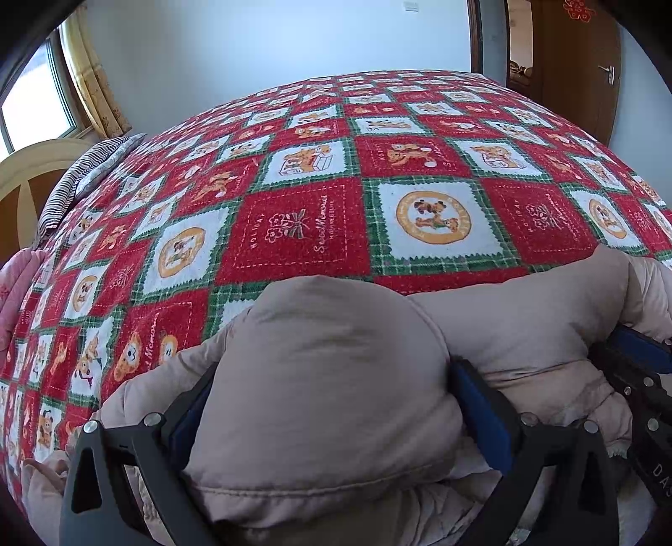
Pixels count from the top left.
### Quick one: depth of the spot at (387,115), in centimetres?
Depth: 30.2 centimeters.

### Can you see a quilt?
Yes.

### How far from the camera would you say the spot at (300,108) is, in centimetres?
Looks like 39.8 centimeters.

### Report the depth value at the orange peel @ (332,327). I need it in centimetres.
This photo doesn't show any orange peel.

